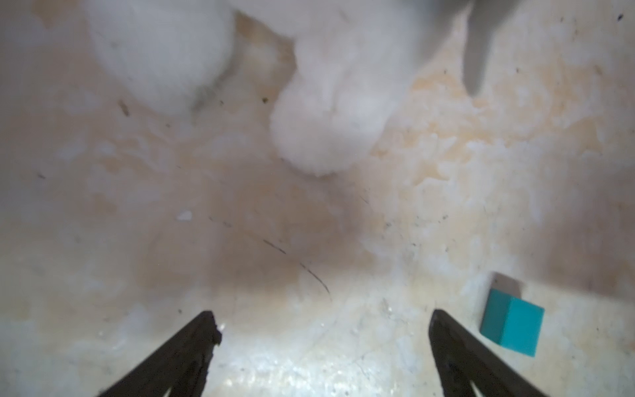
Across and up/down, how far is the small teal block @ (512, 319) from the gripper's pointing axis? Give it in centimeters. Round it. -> right 12 cm; down 4 cm
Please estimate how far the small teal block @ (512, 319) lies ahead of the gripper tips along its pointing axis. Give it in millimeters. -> 29 mm
